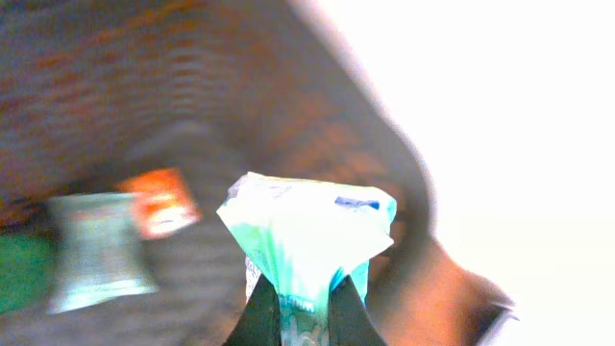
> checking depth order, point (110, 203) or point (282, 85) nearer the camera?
Point (110, 203).
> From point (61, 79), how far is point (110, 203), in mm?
173 mm.
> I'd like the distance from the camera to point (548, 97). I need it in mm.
354 mm.
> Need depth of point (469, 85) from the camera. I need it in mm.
404 mm.
